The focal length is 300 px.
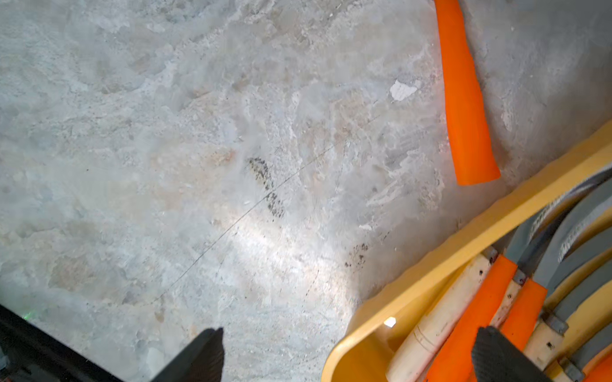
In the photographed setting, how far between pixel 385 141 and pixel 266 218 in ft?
0.416

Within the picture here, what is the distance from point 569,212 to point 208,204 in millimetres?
305

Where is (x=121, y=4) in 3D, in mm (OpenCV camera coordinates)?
(-160, -154, 277)

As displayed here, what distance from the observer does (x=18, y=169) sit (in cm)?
34.7

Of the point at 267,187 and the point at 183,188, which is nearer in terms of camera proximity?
the point at 267,187

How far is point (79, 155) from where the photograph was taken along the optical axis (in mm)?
324

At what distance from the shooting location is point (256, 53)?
0.836 ft

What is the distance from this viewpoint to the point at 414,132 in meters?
0.235

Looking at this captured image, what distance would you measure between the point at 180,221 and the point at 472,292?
0.270m

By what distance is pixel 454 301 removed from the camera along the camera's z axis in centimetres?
22.8

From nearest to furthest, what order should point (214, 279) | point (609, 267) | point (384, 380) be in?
1. point (609, 267)
2. point (384, 380)
3. point (214, 279)

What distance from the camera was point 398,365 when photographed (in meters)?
0.247

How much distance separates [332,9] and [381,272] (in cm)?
21.2

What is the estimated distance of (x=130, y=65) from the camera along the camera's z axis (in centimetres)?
28.8

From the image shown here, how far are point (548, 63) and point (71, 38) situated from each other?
1.349 feet

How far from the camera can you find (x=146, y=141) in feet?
0.986

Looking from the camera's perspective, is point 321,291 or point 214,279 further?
point 214,279

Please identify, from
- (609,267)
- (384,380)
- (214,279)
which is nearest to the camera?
(609,267)

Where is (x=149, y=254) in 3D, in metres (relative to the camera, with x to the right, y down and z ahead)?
(-0.156, 0.059, 0.328)

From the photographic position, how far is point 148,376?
0.365 meters

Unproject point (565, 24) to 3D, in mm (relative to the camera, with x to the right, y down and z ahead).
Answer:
(190, -114, 191)

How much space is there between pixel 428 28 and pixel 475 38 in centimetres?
3.7
